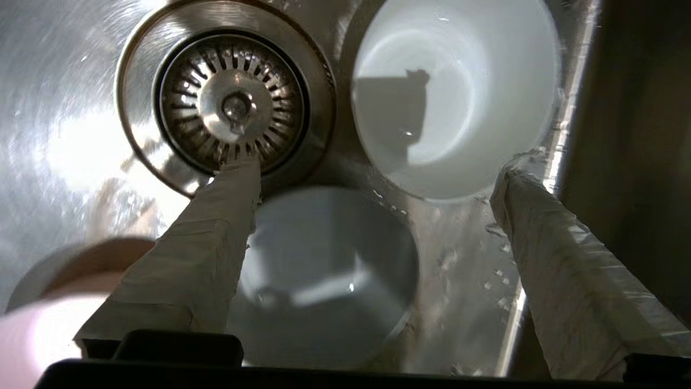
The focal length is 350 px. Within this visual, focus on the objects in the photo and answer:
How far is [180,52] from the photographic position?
0.210m

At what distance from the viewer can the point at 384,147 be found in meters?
0.255

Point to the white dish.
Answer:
(453, 98)
